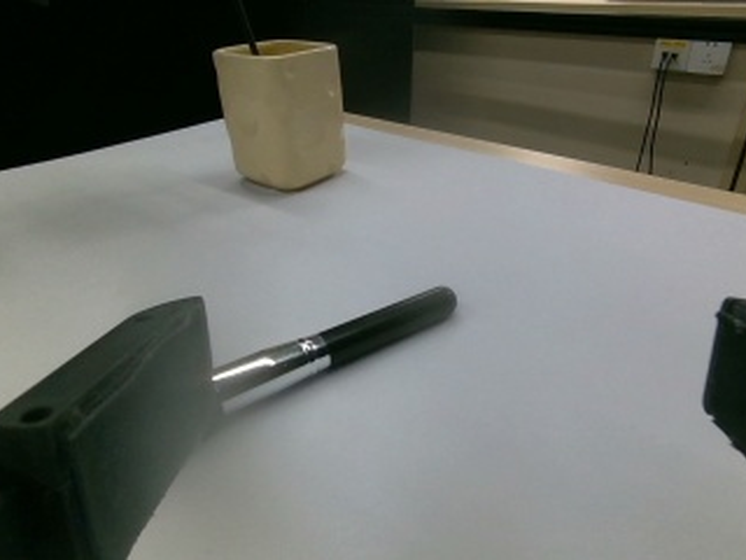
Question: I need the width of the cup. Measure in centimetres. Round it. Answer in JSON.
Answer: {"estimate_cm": 10}

